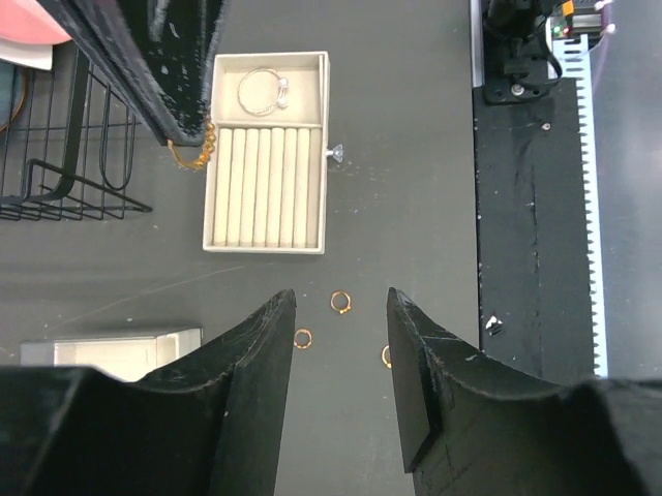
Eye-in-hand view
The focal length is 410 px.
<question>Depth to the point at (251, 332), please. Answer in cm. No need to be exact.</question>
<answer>10 cm.</answer>
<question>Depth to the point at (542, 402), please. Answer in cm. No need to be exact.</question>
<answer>4 cm.</answer>
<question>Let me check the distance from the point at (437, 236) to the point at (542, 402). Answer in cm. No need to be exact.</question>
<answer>42 cm.</answer>
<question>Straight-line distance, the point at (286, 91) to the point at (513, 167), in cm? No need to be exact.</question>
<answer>28 cm.</answer>
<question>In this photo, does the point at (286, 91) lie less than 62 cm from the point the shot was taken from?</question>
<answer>Yes.</answer>
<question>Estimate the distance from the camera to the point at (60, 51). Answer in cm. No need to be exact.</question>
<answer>51 cm.</answer>
